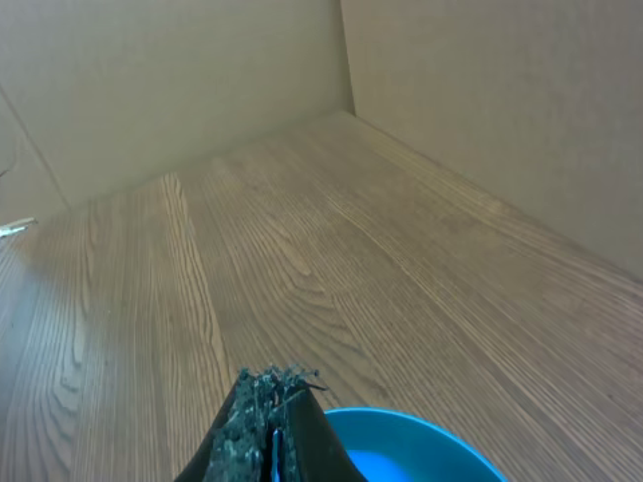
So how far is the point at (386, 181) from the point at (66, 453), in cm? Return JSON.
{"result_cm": 52.7}
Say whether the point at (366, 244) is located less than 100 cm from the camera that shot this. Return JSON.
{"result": true}
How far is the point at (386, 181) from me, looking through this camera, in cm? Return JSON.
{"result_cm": 67.0}
